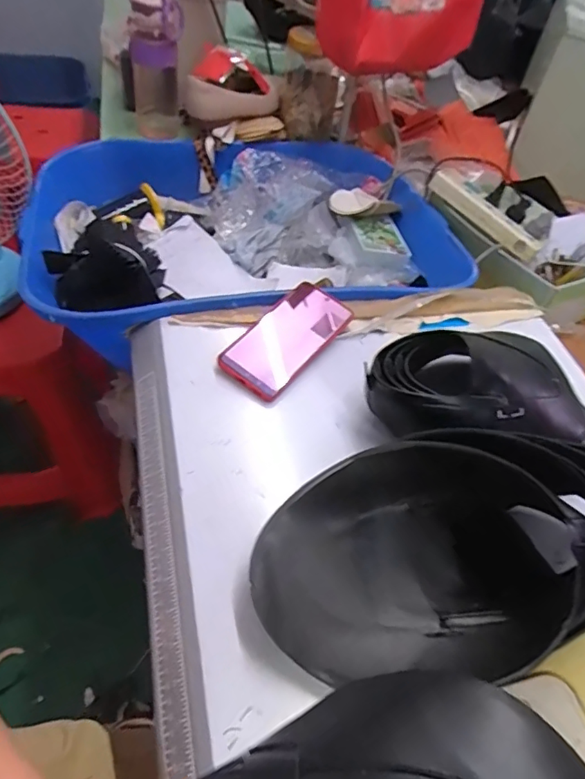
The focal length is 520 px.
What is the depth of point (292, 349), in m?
0.587
